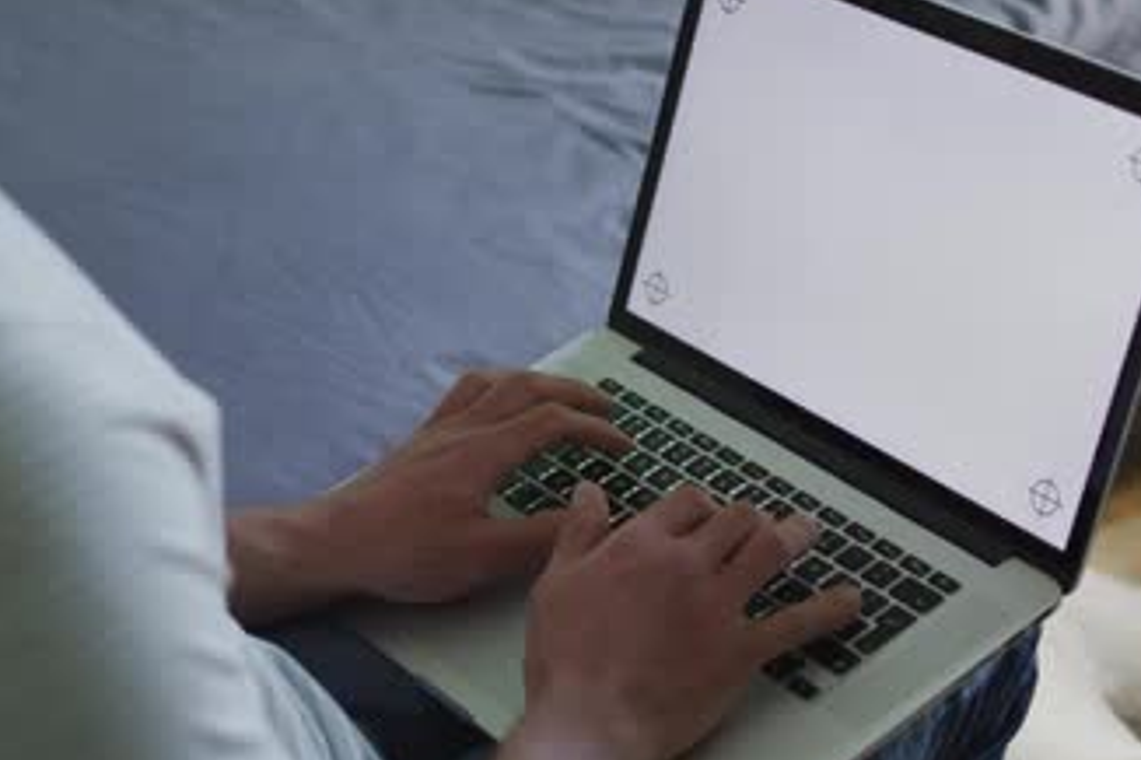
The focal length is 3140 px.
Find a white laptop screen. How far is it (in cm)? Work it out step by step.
Position in the image: (908, 236)
Endpoints: (691, 68), (1111, 397)
Apparent span = sqrt((1111 - 691)^2 + (397 - 68)^2) = 534 px
Real span ≈ 28.0 cm
Depth = focal length * real span / apparent span = 3140 * 28.0 / 534 = 164.6 cm
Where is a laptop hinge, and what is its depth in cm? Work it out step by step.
Position in the image: (827, 453)
Endpoints: (642, 348), (1009, 555)
Apparent span = sqrt((1009 - 642)^2 + (555 - 348)^2) = 421 px
Real span ≈ 22.2 cm
Depth = focal length * real span / apparent span = 3140 * 22.2 / 421 = 165.6 cm
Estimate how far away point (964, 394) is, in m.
1.619
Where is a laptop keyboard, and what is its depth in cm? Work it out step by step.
Position in the image: (768, 492)
Endpoints: (551, 450), (915, 621)
Apparent span = sqrt((915 - 551)^2 + (621 - 450)^2) = 402 px
Real span ≈ 20.8 cm
Depth = focal length * real span / apparent span = 3140 * 20.8 / 402 = 162.5 cm
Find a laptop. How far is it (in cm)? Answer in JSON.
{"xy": [859, 355], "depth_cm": 166.7}
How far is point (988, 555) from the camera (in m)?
1.585
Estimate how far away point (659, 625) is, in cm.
144.5
